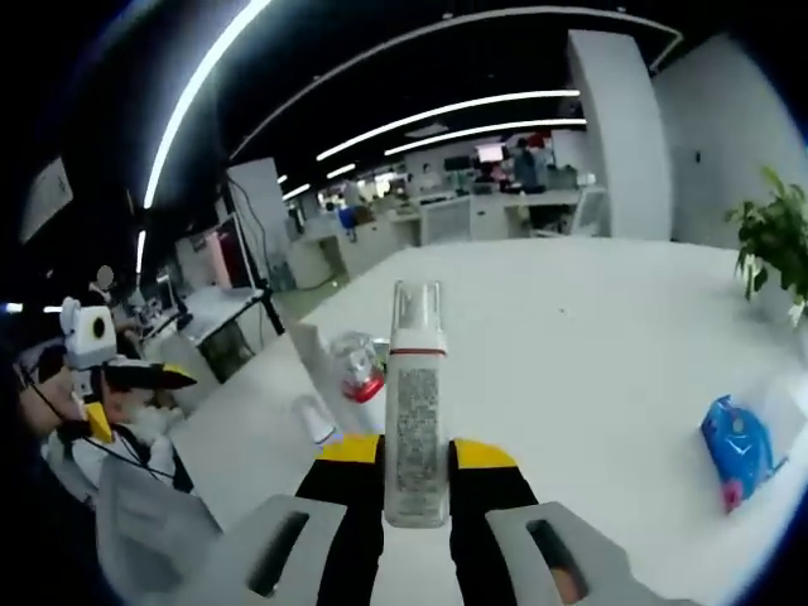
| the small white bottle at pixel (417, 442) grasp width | 2.2 cm |
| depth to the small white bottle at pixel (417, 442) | 9.8 cm |
